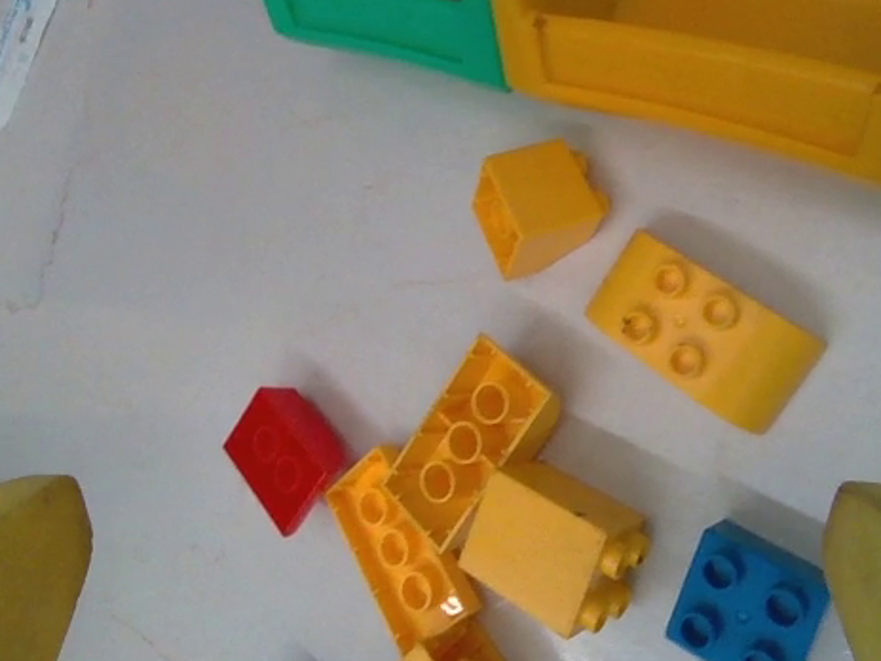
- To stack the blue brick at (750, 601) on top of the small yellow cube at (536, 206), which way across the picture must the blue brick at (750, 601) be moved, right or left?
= left
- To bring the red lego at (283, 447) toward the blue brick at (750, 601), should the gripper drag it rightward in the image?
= yes
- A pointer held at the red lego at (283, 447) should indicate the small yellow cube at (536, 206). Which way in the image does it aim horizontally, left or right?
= right
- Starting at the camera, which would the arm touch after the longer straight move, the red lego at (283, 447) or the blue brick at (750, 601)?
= the red lego
